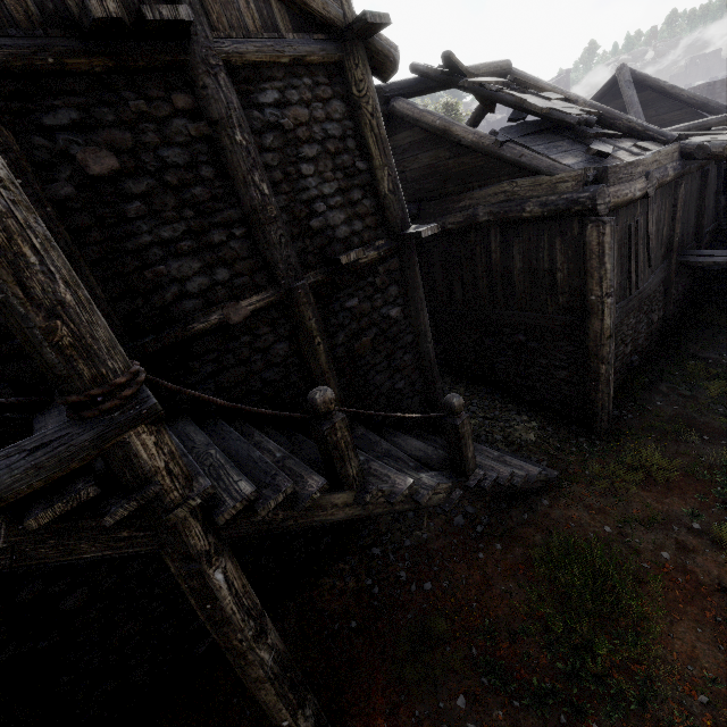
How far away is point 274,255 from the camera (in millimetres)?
5043

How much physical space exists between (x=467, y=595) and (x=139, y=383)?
586cm

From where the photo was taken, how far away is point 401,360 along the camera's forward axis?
7.31 metres

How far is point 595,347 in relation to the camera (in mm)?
7527

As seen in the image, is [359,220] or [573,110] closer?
[359,220]

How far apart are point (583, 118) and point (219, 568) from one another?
10.6 metres

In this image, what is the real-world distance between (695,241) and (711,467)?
322 inches

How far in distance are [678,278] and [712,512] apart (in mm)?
7815

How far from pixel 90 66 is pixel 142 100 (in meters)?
0.47

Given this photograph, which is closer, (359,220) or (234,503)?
(234,503)

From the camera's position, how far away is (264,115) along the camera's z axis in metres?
4.84

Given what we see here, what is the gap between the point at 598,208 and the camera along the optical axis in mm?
6738

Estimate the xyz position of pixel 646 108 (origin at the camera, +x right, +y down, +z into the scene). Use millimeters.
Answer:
(12323, -11088, 15805)

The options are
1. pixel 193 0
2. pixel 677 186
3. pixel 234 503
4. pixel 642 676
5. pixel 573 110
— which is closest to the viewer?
pixel 234 503

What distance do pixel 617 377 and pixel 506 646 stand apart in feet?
22.1

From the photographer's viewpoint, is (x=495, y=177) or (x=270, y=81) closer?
(x=270, y=81)

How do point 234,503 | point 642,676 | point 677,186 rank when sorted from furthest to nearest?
point 677,186
point 642,676
point 234,503

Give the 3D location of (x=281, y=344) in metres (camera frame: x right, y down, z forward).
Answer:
(-1.23, -0.28, 5.45)

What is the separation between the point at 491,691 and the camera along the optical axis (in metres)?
4.75

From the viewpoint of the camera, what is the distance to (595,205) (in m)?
6.71

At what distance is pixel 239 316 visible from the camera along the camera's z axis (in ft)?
16.0

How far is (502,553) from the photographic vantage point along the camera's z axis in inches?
248

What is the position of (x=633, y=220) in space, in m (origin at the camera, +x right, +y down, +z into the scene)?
(6.01, -3.17, 8.09)
